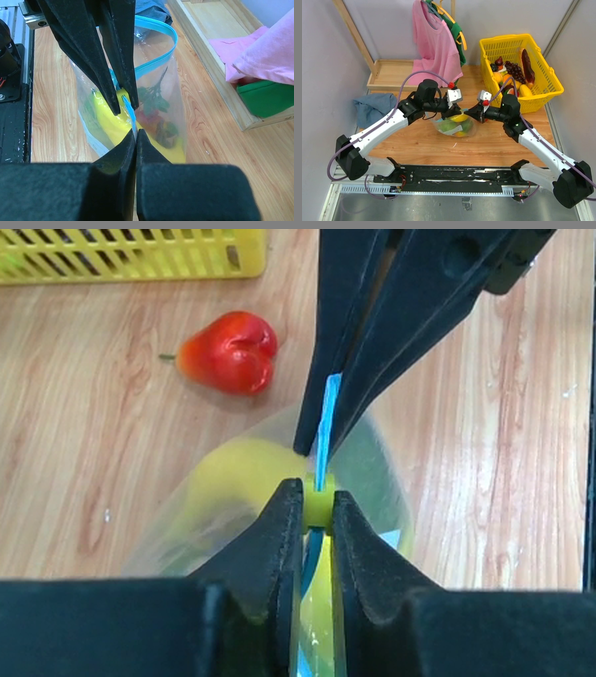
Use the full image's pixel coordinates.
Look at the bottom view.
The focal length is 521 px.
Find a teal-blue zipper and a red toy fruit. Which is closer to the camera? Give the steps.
Teal-blue zipper: pixel (326, 411), depth ≈ 14.4 cm
Red toy fruit: pixel (230, 354), depth ≈ 36.8 cm
Compare the depths: 14.4 < 36.8
Closer: teal-blue zipper
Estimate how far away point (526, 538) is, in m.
0.377
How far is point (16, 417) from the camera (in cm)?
42.1
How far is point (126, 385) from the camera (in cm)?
42.5
